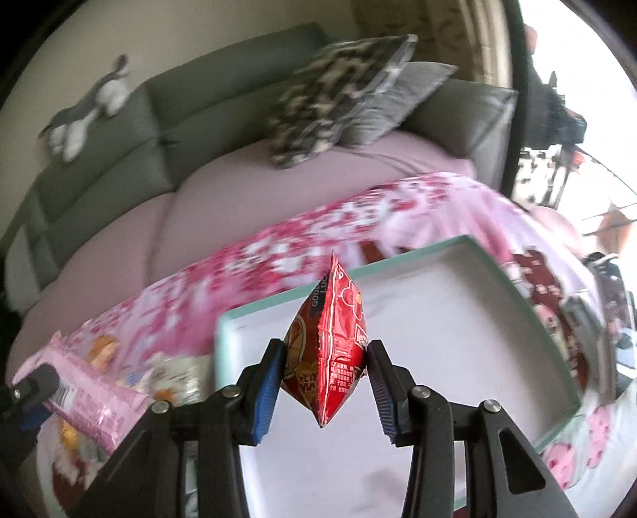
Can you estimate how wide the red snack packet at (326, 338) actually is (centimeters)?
The red snack packet at (326, 338): about 3.7 centimeters.
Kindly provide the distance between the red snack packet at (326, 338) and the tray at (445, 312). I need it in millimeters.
approx 177 millimeters
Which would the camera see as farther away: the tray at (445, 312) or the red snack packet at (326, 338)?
The more distant is the tray.
